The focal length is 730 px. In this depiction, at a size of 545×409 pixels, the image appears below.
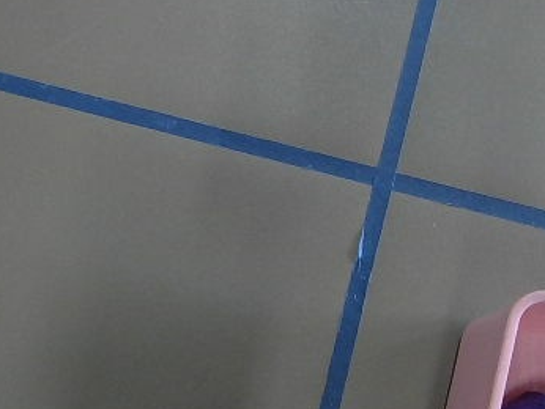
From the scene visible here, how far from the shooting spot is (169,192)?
387 mm

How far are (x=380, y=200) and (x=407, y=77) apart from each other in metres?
0.07

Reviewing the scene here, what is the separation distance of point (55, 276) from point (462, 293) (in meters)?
0.21

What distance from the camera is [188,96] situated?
15.55 inches

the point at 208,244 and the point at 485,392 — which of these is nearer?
the point at 485,392

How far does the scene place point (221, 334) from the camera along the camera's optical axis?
1.236ft

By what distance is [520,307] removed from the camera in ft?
0.91

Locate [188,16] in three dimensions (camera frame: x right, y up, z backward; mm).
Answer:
(-47, 105, -402)

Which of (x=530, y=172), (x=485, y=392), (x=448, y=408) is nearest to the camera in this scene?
(x=485, y=392)

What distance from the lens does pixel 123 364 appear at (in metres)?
0.38

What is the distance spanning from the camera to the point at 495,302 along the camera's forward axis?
37.7 cm

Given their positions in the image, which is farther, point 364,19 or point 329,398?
point 364,19

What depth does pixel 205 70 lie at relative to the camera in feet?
1.30

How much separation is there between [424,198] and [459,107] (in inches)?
2.14

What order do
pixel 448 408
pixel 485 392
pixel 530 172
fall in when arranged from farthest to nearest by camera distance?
pixel 530 172
pixel 448 408
pixel 485 392

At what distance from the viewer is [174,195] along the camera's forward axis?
1.270 feet

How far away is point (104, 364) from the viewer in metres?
0.38

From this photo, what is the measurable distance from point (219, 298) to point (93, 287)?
0.07m

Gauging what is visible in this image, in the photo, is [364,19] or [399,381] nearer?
[399,381]

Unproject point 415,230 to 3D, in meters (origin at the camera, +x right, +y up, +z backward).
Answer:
(0.075, -0.014, -0.383)

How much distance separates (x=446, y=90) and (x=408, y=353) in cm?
14.2

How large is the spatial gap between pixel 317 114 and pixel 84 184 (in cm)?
13.0

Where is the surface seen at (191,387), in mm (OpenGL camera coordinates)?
(-41, -92, -373)
